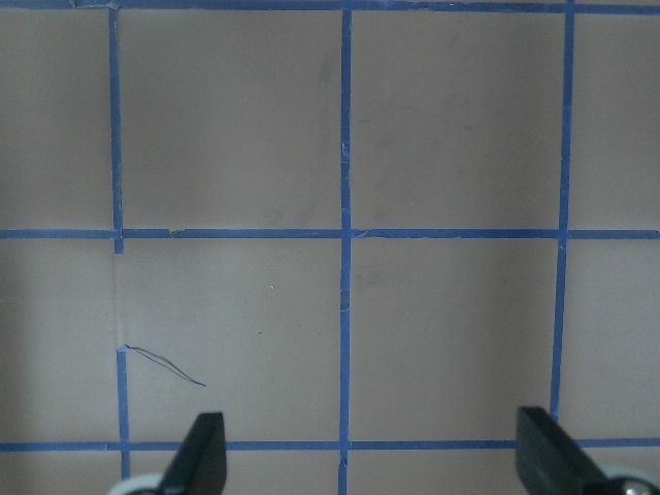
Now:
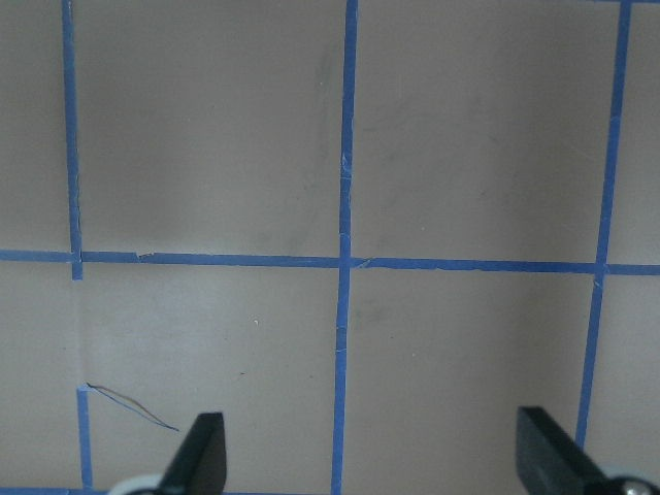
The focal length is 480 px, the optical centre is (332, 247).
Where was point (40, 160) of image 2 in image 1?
[89, 152]
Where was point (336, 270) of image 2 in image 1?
[339, 240]
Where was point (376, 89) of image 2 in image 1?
[369, 87]
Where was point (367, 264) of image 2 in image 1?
[365, 234]
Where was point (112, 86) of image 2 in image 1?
[150, 90]
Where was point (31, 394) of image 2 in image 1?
[76, 356]
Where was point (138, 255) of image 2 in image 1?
[171, 231]
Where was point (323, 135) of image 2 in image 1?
[325, 127]
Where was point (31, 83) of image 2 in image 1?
[82, 88]
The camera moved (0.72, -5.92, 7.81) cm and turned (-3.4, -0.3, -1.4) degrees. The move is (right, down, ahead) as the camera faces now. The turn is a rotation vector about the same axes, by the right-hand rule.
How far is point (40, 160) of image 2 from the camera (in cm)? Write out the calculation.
Same point in image 1: (89, 152)
Lens distortion: small
Without the rotation = (89, 152) rotated by (3.4, 0.3, 1.4) degrees = (92, 116)
Parallax in x = 92 - 40 = 52 px
Pixels from centre = 92 - 332 = -240 px
Depth = (focal length * move right - pixels from centre * move ahead) / parallax = (480 * 0.72 - (-240) * 7.81) / 52 = (345.6 - (-1874.4)) / 52 = 2220 / 52 = 42.7 cm
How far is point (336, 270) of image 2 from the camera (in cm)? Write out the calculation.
Same point in image 1: (339, 240)
Lens distortion: small
Without the rotation = (339, 240) rotated by (3.4, 0.3, 1.4) degrees = (342, 212)
Parallax in y = 212 - 270 = -58 px
Pixels from centre = 212 - 247 = -35 px
Depth = (focal length * move down - pixels from centre * move ahead) / parallax = (480 * (-5.92) - (-35) * 7.81) / (-58) = (-2841.6 - (-273.35)) / (-58) = -2568.25 / (-58) = 44.3 cm
